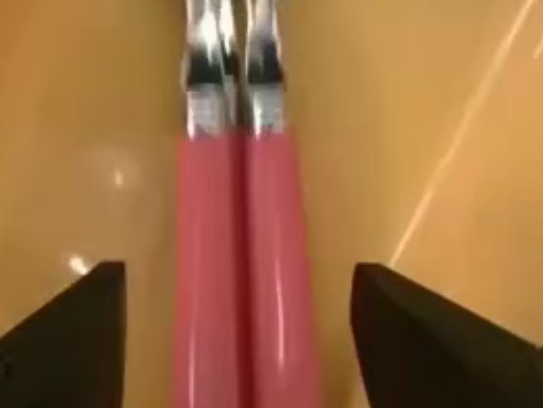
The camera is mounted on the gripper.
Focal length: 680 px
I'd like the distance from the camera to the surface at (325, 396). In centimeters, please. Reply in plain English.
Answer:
It's 20.2cm away.
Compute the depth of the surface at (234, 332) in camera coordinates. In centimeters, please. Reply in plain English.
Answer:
Around 17.5cm.
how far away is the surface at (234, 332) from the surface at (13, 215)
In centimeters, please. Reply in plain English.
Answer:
approx 6.6cm
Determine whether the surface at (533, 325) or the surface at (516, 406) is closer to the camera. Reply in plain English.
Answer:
The surface at (516, 406), by the look of it.
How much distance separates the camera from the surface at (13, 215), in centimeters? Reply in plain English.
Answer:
The depth is 17.3cm.
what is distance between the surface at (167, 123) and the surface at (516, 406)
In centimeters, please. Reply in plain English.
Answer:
Straight line: 12.4cm.
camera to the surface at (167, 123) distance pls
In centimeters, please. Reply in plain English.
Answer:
Roughly 17.4cm from the viewpoint.
